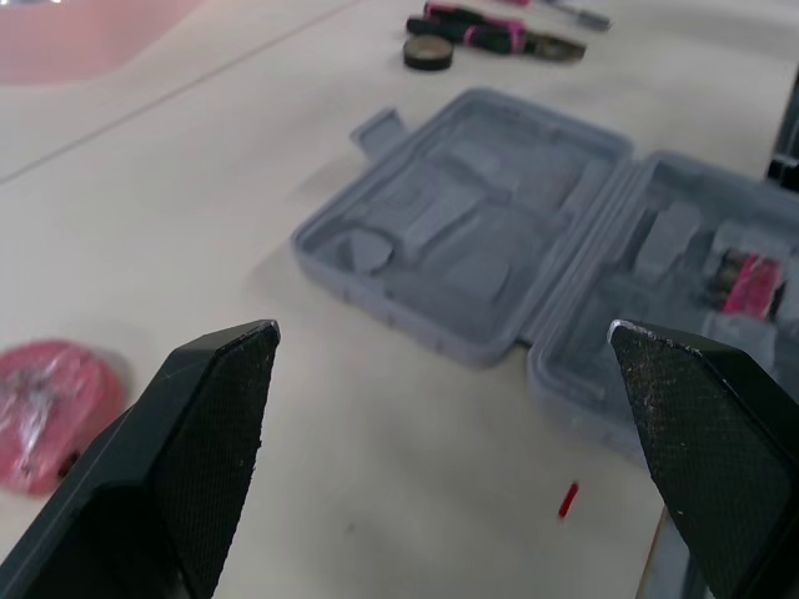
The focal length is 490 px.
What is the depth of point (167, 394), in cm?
6.6
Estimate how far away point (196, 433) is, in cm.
6.5
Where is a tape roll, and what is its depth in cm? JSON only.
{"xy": [428, 53], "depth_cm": 39.7}
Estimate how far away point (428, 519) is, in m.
0.178
